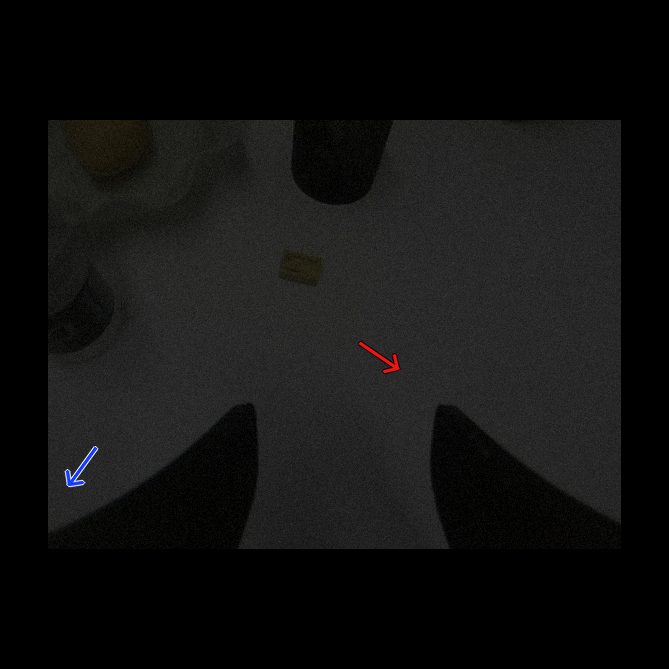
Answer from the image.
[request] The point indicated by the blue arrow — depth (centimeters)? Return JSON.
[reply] {"result_cm": 27.3}
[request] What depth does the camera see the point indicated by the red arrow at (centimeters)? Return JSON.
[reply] {"result_cm": 33.4}
